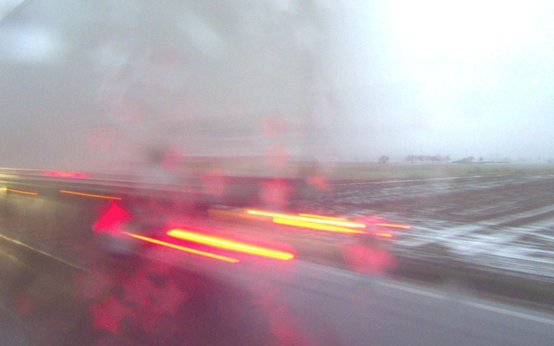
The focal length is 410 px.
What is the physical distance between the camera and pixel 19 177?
6.13 meters

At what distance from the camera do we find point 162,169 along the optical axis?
11.4ft

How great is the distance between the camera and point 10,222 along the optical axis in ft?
27.8

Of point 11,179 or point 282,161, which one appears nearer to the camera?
point 282,161

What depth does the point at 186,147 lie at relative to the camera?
130 inches

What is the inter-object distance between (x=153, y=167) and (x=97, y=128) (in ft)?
4.83

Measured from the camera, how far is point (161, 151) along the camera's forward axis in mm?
3517

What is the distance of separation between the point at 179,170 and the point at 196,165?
0.19 meters

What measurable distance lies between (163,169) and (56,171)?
8.61 ft

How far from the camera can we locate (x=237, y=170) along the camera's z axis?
2894 millimetres

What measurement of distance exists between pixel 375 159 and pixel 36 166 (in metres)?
5.05

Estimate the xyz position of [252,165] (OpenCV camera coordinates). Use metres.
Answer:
(-0.17, -0.05, 2.88)

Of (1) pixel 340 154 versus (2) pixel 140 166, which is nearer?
(1) pixel 340 154

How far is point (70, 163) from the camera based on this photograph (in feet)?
16.5

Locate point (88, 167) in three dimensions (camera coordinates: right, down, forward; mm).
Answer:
(-2086, -66, 4640)

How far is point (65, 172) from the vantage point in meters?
5.06

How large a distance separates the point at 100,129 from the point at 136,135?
888 mm

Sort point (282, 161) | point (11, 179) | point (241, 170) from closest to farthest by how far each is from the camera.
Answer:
point (282, 161) → point (241, 170) → point (11, 179)

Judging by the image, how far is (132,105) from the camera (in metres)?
4.03

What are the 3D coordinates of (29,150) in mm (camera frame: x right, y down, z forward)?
(-3603, -328, 6148)

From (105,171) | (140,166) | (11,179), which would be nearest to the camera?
(140,166)

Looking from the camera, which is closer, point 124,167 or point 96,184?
point 124,167

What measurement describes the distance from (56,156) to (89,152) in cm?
104
